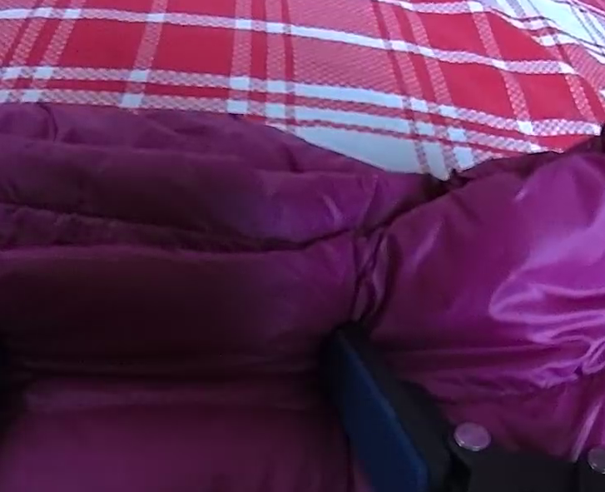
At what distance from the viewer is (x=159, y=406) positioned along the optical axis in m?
0.103

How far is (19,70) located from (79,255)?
119mm

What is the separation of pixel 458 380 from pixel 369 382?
37mm

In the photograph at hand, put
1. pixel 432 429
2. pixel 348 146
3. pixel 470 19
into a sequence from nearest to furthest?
pixel 432 429
pixel 348 146
pixel 470 19

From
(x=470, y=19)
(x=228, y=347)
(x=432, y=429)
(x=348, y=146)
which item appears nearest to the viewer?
(x=432, y=429)

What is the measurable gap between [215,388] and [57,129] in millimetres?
76

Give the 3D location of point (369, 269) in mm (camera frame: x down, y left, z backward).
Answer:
(5, -15, -115)

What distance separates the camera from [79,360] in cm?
10.0

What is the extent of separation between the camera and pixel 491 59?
0.227 metres

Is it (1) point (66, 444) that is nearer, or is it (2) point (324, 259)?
(1) point (66, 444)

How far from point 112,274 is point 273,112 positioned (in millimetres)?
102

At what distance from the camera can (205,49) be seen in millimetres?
193

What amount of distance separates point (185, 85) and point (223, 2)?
0.213 ft

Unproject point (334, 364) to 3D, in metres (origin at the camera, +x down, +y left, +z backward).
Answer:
(0.026, -0.008, -0.110)

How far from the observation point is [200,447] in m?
0.098

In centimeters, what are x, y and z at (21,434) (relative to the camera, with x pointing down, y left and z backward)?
(4.1, 5.5, -8.8)

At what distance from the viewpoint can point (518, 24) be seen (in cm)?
25.4

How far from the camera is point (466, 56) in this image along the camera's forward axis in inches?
8.89

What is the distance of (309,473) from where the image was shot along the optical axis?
10.1 centimetres

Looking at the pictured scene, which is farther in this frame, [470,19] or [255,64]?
[470,19]

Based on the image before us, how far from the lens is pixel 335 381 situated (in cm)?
10.9

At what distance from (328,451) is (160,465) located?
0.036m

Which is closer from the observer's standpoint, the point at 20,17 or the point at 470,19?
the point at 20,17
